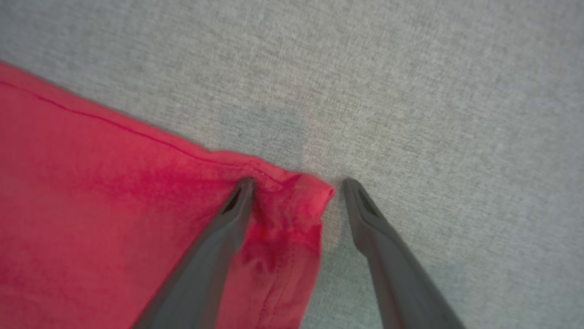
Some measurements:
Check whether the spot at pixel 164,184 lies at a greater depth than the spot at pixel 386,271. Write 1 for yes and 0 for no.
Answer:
1
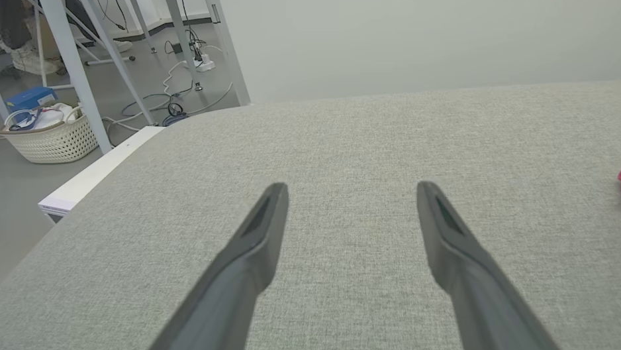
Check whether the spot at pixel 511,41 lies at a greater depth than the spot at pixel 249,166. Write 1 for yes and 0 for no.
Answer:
1
